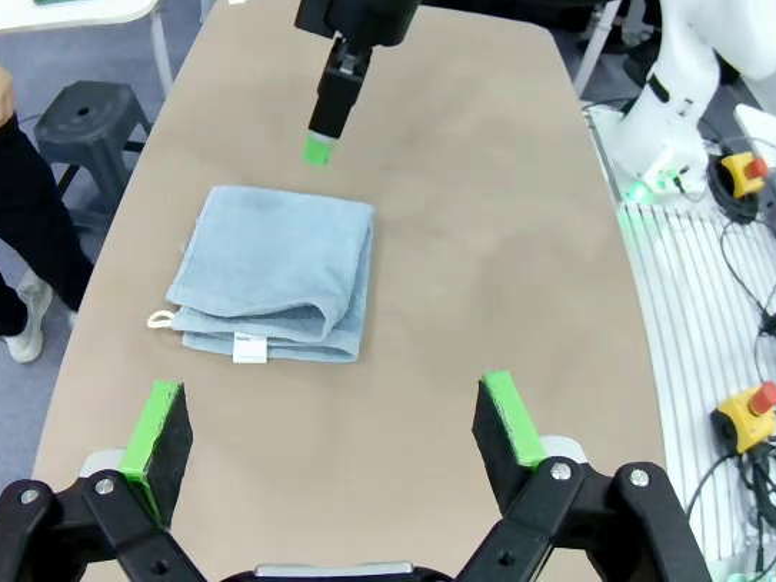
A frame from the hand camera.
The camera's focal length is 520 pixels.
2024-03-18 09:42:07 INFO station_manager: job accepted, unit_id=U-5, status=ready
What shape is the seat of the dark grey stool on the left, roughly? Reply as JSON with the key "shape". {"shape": "square"}
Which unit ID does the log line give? U-5
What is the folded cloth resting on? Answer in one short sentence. The folded cloth is on the tan tabletop.
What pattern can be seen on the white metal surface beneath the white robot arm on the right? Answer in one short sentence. It has a pattern of parallel straight grooves.
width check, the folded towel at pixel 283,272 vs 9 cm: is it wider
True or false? True
